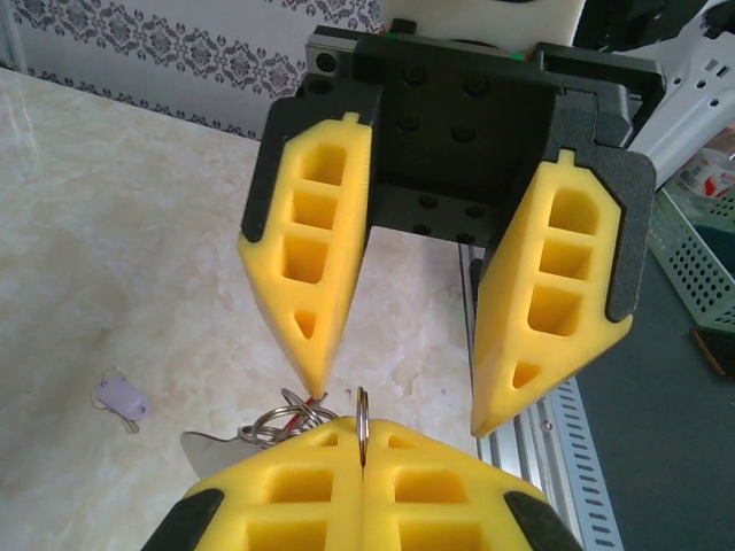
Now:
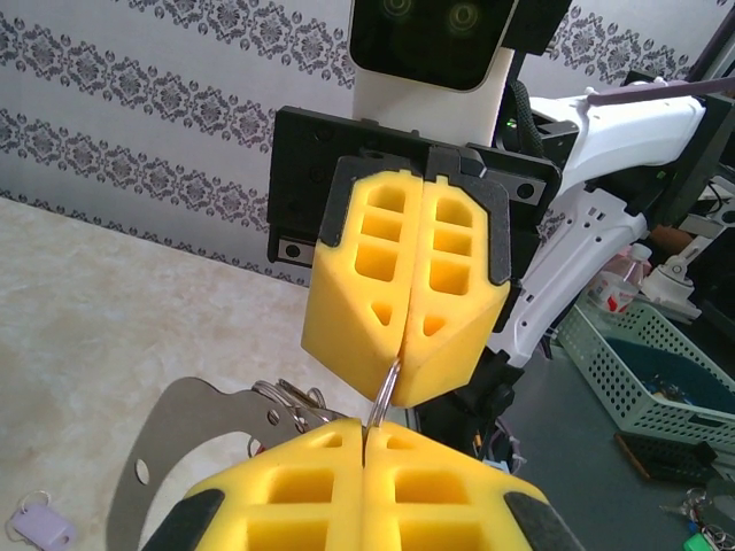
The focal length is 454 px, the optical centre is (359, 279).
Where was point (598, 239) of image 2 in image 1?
[715, 102]
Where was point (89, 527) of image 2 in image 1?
[161, 400]
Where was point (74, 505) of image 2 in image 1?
[146, 380]
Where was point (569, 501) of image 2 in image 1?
[631, 394]
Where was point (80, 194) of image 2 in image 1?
[124, 75]
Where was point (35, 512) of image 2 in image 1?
[113, 385]
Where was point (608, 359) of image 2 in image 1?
[694, 250]
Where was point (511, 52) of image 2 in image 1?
moved
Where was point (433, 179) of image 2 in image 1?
moved
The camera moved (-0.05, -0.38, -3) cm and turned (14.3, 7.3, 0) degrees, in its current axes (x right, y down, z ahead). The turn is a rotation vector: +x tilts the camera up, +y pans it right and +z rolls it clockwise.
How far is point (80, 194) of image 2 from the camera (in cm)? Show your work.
Same point in image 1: (124, 75)
Lens distortion: small
Corrected for the turn = (124, 75) rotated by (-14.3, -7.3, 0) degrees = (68, 190)
Parallax in x = 68 - 80 = -12 px
Pixels from centre = 68 - 359 = -291 px
Depth = (focal length * move right - pixels from centre * move ahead) / parallax = (454 * (-0.05) - (-291) * (-3)) / (-12) = (-22.7 - 873) / (-12) = -895.7 / (-12) = 74.6 cm
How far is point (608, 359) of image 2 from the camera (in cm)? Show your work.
Same point in image 1: (694, 250)
Lens distortion: small
Corrected for the turn = (694, 250) rotated by (-14.3, -7.3, 0) degrees = (616, 362)
Parallax in x = 616 - 608 = 8 px, too small to triangulate
Depth: about 73.4 cm
